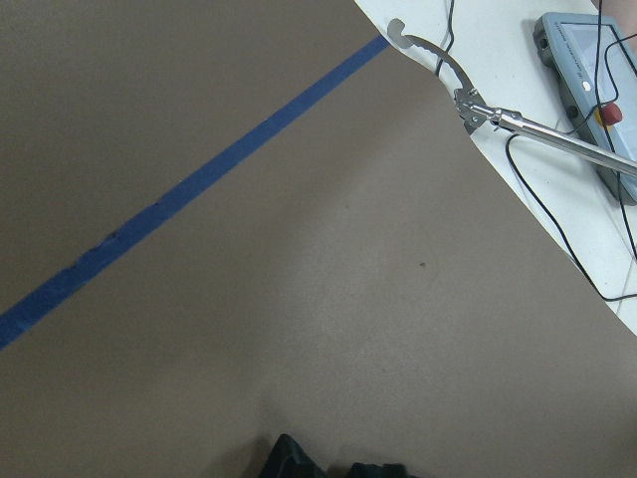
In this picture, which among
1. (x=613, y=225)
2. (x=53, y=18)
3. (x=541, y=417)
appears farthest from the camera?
(x=613, y=225)

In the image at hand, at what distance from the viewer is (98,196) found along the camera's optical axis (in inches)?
7.98

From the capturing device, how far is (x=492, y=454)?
264mm

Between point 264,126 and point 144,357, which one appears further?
point 264,126

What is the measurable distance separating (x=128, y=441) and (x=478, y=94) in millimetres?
481

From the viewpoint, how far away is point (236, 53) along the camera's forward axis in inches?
10.36

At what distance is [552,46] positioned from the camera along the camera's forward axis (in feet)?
2.104

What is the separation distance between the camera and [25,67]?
0.671ft

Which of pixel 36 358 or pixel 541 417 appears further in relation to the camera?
pixel 541 417

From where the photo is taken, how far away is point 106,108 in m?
0.217

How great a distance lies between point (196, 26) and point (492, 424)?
28.3 centimetres

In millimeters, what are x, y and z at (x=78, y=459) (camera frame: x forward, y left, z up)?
(170, 89, -81)

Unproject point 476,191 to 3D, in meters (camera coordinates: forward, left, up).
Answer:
(0.328, -0.111, 0.035)

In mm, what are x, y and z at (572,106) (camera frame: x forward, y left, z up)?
(634, -348, 186)

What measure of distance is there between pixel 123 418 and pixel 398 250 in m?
0.169

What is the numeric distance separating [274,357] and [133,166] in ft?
0.362

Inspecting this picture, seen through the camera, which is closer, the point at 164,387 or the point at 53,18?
the point at 164,387

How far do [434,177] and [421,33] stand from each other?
30.8 centimetres

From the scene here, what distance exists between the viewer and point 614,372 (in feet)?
1.123

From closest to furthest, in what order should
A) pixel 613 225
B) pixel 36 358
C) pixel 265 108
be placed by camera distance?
1. pixel 36 358
2. pixel 265 108
3. pixel 613 225

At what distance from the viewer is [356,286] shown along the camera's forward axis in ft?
0.835

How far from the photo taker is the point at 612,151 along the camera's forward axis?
57.4cm

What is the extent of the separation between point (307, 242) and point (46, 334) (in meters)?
0.126
